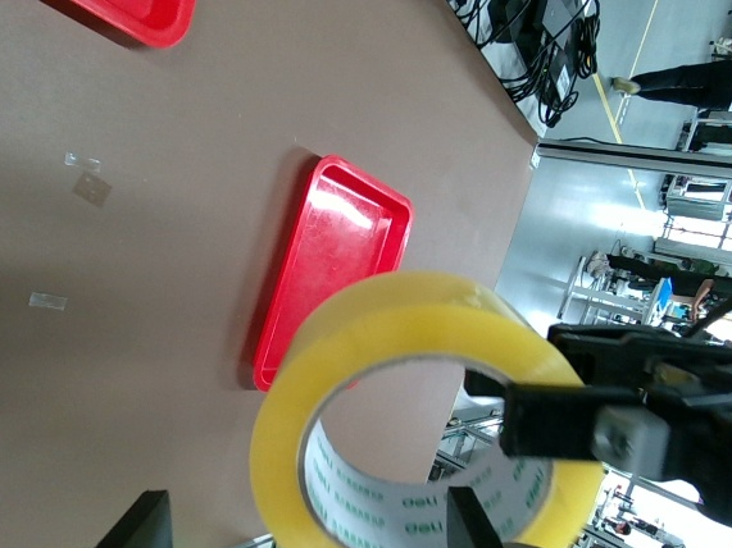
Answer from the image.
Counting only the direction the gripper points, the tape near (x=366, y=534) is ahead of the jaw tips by 5.9 centimeters.
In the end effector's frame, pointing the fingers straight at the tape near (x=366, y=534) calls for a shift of 2.1 centimeters right and 4.5 centimeters down.
